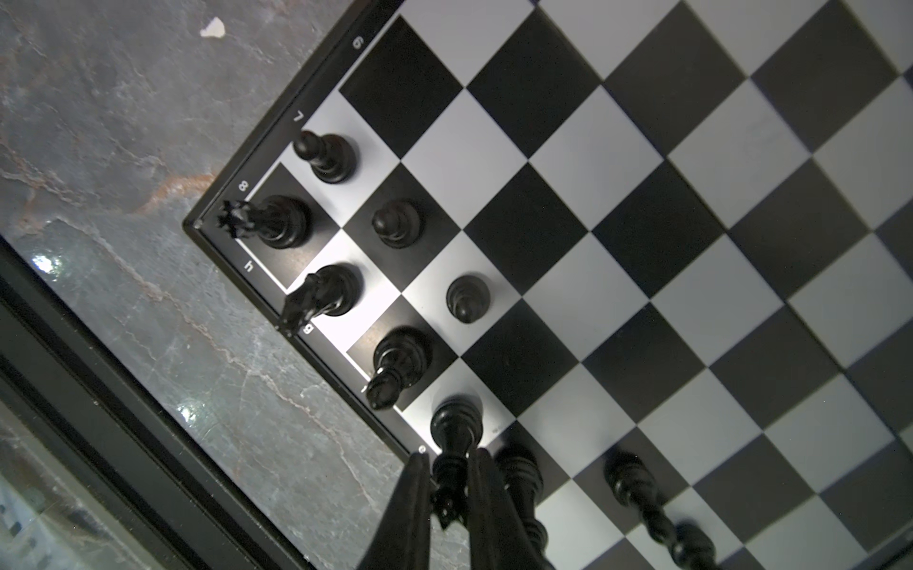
What about the black knight at (321, 293), within 90 mm of the jaw tips?
Yes.
State whether the flat black-and-silver checked board at (617, 222) appears left or right of the gripper.
Right.
Let me know if the black bishop at (395, 365) or the black rook at (267, 222) is nearer to the fingertips.
The black bishop.
Teleop check — nudging the hand 30 mm forward, would it still be short of the flat black-and-silver checked board at (617, 222)?
Yes.
